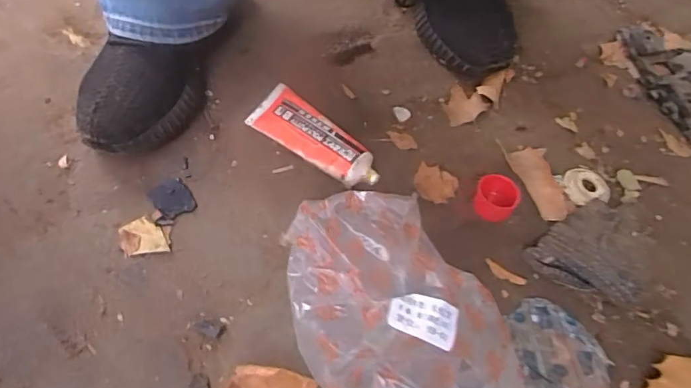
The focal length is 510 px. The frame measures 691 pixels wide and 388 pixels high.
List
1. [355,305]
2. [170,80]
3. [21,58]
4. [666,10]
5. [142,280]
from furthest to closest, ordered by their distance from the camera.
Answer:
[666,10] → [21,58] → [170,80] → [142,280] → [355,305]

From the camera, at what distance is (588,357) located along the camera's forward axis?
40.9 cm

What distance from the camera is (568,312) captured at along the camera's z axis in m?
0.427

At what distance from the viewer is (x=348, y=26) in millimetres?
569

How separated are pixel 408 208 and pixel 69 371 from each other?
28.7 cm

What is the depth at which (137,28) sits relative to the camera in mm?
426

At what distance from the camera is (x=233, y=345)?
0.390 metres

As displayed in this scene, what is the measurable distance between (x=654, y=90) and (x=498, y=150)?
0.203m

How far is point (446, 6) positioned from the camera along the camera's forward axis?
0.523m

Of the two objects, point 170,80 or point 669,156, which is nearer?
point 170,80

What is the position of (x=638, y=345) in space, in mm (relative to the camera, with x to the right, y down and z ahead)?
(229, 118, 420)

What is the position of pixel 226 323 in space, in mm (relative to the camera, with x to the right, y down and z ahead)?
(-95, 101, 398)

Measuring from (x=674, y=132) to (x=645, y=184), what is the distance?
3.14 inches

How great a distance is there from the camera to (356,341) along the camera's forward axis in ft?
1.098

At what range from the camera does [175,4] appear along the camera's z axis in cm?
42.7

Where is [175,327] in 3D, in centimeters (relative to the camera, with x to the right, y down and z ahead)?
(-13.2, 10.3, 39.1)

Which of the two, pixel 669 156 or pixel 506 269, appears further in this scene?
pixel 669 156

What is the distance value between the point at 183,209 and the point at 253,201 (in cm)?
6.2

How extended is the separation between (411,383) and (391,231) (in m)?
0.117

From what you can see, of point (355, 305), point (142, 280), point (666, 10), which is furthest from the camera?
point (666, 10)

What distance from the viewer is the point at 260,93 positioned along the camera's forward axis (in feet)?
1.684

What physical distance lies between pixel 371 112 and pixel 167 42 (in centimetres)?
20.5

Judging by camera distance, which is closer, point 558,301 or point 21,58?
point 558,301
